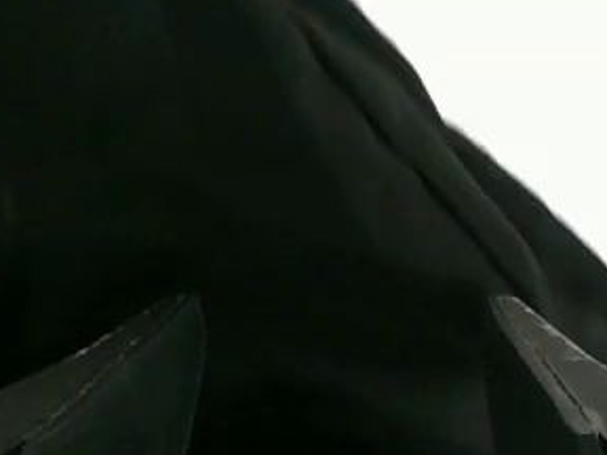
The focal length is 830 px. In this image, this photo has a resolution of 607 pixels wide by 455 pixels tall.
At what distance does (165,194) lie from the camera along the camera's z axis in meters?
0.15

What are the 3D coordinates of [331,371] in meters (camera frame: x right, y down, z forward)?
(0.006, 0.029, 0.166)

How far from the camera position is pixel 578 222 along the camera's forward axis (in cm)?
19.2

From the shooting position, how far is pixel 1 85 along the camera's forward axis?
0.15 metres

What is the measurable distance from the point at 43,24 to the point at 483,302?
10.0 centimetres

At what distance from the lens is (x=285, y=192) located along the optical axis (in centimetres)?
15.7

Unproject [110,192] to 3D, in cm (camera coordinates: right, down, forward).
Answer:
(-3.4, -0.6, 15.3)

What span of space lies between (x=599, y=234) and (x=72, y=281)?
0.12m

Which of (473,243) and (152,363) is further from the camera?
(473,243)

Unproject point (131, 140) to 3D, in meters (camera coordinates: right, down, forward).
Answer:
(-0.031, -0.016, 0.152)

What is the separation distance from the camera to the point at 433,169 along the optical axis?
6.62 inches

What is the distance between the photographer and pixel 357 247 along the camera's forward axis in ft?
0.53

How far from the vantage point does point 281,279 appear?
0.524 ft

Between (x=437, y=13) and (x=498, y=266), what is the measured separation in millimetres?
56

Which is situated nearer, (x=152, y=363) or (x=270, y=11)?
(x=152, y=363)

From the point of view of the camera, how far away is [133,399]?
111mm

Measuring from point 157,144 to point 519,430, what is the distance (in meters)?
0.08

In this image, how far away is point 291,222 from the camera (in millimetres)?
157

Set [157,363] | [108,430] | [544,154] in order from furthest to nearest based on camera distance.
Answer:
[544,154], [157,363], [108,430]

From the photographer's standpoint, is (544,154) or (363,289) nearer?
(363,289)

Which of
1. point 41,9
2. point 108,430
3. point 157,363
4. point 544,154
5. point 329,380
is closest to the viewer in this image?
point 108,430

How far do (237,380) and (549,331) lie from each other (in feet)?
0.22
